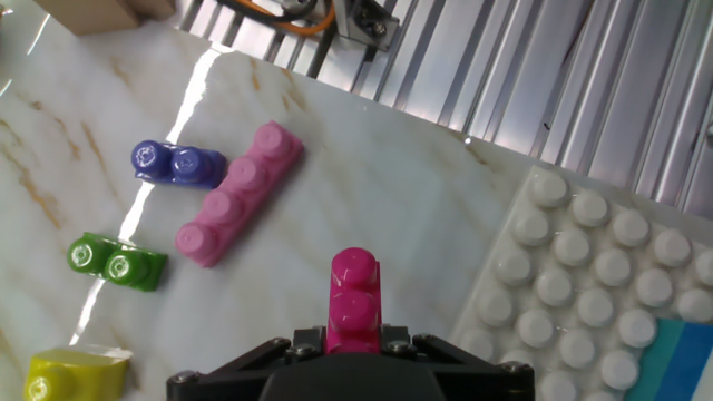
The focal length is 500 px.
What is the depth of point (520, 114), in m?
0.422
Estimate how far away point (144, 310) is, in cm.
40.6
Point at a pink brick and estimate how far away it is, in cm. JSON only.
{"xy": [206, 235], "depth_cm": 37.6}
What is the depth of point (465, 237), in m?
0.405
